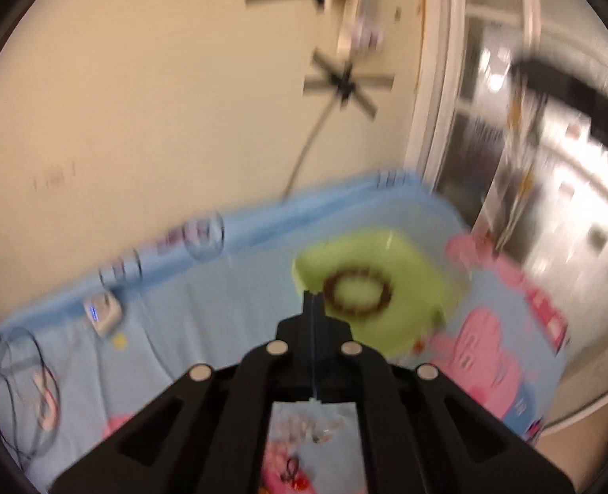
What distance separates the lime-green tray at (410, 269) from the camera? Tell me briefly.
33 centimetres from the camera.

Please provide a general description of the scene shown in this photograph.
The blurry photograph shows a surface covered with a light blue cloth bearing pink cartoon-like prints, set against a cream-coloured wall. A lime-green container with a dark ring-shaped item in it rests on the cloth, while a small pale device and a dark cable lie towards the left. A black gripper extends into view from the bottom, and glazed panels with a pale frame are visible on the right.

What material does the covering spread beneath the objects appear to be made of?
It appears to be made of fabric or a similar flexible sheet material.

